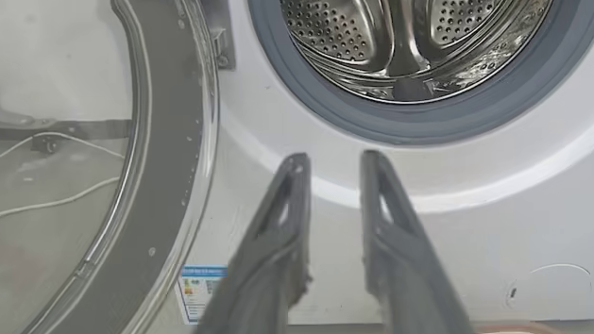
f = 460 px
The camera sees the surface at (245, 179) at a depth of 518 mm.
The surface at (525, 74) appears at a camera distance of 460 mm.
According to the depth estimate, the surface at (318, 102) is 486 mm from the camera.
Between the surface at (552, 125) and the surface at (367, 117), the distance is 200 mm.
